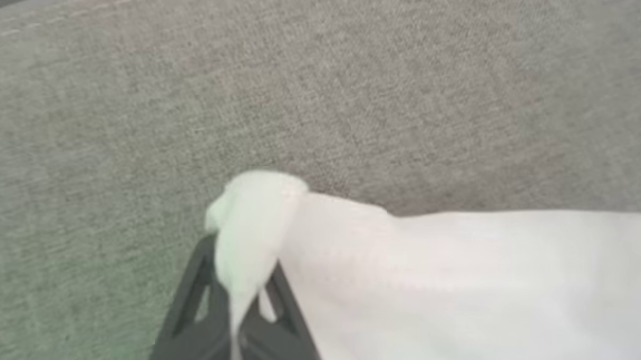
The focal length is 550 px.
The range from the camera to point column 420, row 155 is 14cm.
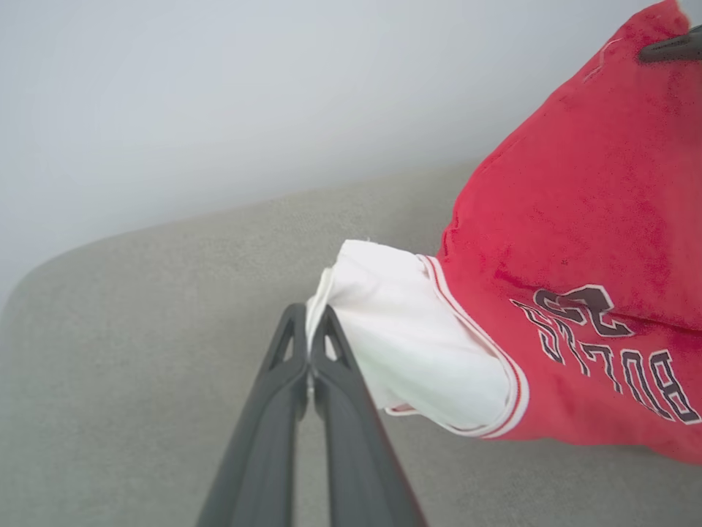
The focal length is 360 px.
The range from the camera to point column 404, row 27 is 43cm.
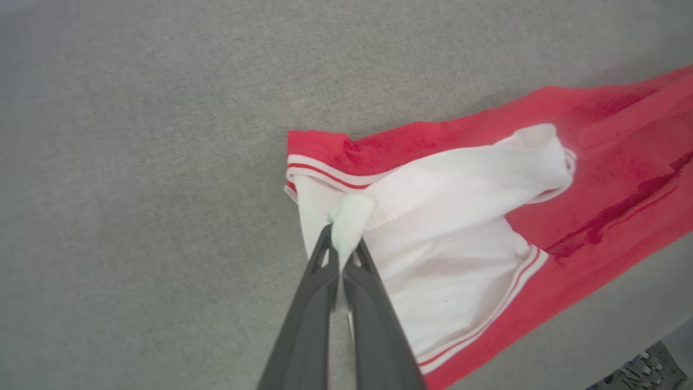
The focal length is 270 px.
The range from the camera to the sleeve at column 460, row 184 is 17cm.
